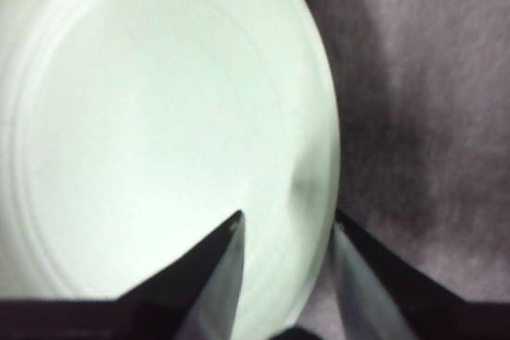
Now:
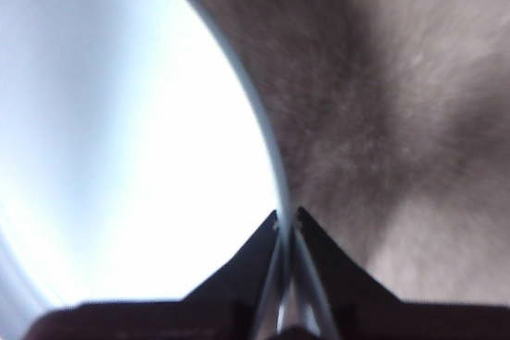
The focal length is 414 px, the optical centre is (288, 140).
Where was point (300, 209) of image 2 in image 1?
on the gripper
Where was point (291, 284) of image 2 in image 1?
on the gripper
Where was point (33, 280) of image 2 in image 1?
out of view
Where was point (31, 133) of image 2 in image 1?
out of view
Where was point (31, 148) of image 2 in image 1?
out of view
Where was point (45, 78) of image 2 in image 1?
out of view
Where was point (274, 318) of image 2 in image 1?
on the gripper
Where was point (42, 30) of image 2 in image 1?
out of view
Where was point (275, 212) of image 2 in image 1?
on the gripper
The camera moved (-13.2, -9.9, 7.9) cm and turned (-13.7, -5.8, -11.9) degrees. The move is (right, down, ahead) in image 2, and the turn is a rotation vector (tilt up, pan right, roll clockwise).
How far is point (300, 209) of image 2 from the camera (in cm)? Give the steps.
Same point in image 1: it moves with the camera, so can't triangulate
Estimated depth ≈ 13.1 cm
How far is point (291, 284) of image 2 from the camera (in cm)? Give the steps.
Same point in image 1: it moves with the camera, so can't triangulate
Estimated depth ≈ 11.8 cm
